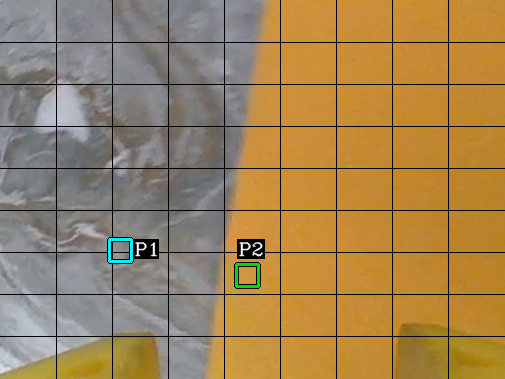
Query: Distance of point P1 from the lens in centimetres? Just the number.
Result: 19.6
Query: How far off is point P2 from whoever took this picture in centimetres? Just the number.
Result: 17.7
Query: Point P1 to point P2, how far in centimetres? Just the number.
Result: 4.2
